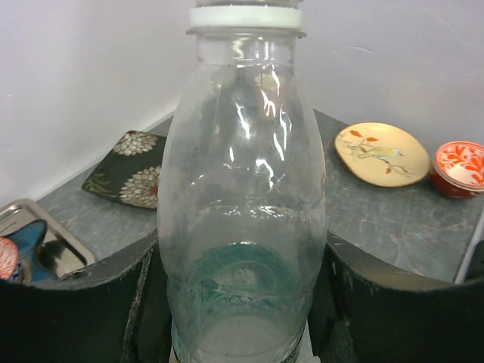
If the red bowl at (x=457, y=162) were dragged vertically to the bottom of the photo, would the bottom-left quarter contain it? No.
The dark floral dish at (x=125, y=178) should sit in the middle of the final image. Trimming is not allowed, only adding canvas: which side, right or left? Left.
